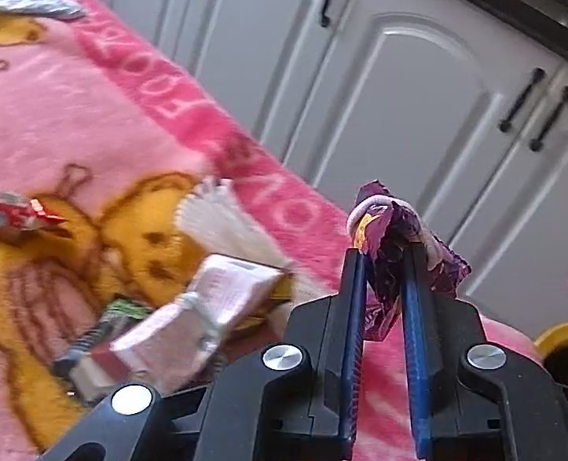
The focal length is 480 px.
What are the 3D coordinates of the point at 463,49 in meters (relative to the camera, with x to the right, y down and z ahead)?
(0.297, -0.303, 0.730)

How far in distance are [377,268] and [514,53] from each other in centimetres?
72.0

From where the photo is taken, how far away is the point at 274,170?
0.43m

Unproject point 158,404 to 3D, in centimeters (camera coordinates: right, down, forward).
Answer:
(-2.2, 3.0, 7.8)

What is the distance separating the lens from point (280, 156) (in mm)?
1074

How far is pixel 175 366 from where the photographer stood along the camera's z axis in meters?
0.23

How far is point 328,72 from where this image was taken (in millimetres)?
909

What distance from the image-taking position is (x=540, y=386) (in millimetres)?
70

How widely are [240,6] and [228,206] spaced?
0.81 m

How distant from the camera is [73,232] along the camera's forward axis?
0.945ft

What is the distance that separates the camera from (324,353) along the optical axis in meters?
0.09

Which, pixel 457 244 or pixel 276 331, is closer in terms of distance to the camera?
pixel 276 331

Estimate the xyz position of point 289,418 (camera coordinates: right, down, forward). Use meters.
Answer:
(0.000, 0.032, 0.077)

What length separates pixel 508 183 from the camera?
30.88 inches

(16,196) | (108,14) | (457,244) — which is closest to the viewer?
(16,196)

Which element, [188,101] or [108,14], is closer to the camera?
[188,101]

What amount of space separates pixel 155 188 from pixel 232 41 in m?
0.77

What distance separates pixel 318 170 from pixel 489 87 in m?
0.41

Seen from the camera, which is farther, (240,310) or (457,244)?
(457,244)

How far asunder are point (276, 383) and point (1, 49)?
1.602 feet

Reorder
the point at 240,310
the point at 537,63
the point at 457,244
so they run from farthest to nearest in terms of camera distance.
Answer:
the point at 457,244 → the point at 537,63 → the point at 240,310

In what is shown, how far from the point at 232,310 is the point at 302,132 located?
79.3cm

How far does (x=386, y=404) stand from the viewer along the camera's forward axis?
0.29 metres
